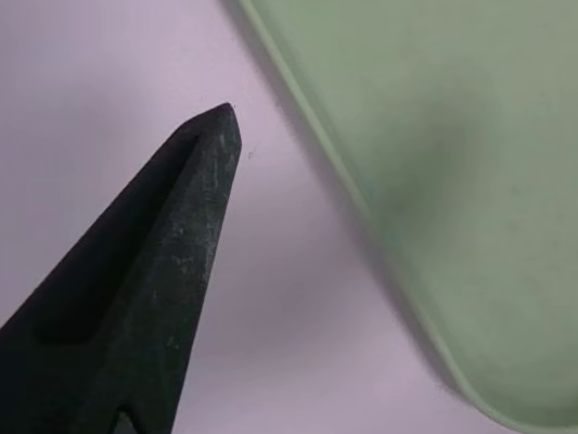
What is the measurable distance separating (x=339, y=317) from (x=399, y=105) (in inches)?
2.61

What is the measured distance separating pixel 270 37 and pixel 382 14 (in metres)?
0.03

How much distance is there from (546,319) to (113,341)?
15.8cm

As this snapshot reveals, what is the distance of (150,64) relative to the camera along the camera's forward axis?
8.60 inches

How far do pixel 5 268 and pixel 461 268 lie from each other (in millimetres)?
136

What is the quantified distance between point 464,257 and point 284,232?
2.15 inches

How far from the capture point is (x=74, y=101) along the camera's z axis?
0.22 meters

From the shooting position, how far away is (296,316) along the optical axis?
219 millimetres

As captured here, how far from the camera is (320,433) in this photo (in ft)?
0.72

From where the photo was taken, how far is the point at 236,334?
0.729 feet

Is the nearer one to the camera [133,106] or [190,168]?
[190,168]

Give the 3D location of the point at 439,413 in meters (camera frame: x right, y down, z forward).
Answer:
(0.046, 0.060, 0.215)

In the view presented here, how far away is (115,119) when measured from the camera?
22.2 centimetres

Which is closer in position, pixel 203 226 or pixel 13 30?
pixel 203 226

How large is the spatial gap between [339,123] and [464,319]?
0.07 metres

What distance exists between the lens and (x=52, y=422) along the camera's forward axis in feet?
0.24

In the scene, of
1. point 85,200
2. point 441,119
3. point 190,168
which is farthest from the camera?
point 85,200

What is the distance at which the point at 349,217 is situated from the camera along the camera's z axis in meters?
0.21

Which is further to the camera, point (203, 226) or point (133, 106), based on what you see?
point (133, 106)

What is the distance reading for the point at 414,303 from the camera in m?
0.21

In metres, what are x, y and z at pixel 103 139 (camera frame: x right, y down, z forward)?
(-0.053, -0.024, 0.223)

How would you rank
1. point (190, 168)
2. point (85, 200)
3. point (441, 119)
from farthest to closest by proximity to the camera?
point (85, 200)
point (441, 119)
point (190, 168)

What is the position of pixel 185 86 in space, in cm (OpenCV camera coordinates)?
(-3.0, -3.9, 21.7)
